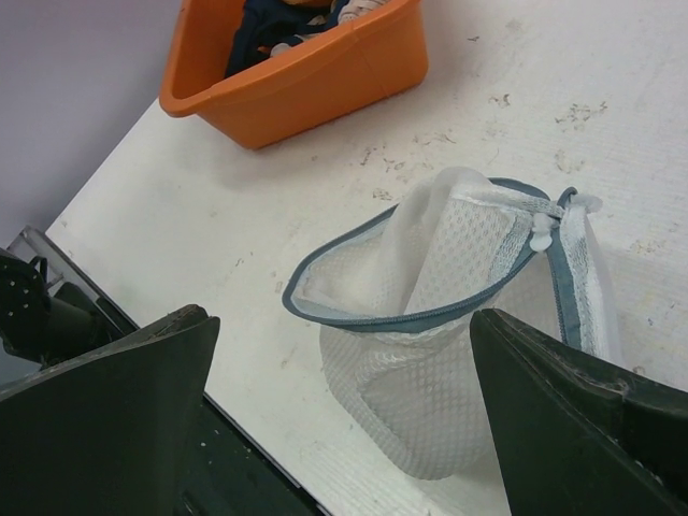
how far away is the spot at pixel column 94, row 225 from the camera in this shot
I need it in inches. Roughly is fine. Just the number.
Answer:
24
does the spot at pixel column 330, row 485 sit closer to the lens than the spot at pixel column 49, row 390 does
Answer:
Nope
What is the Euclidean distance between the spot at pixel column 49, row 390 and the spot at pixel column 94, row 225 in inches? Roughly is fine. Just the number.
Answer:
24
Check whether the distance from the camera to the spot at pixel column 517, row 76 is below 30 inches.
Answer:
Yep
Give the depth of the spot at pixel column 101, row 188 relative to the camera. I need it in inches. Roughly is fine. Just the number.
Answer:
25
